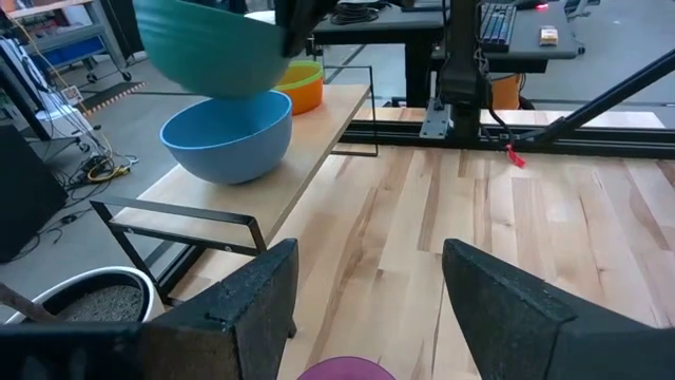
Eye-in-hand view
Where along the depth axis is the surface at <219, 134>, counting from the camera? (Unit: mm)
around 451 mm

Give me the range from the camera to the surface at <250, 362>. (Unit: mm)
around 67 mm

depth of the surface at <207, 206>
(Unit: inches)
around 14.7 in

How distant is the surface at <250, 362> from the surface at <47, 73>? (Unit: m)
around 4.330 m

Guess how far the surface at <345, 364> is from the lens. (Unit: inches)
around 12.6 in

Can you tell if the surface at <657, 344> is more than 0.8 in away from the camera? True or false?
true

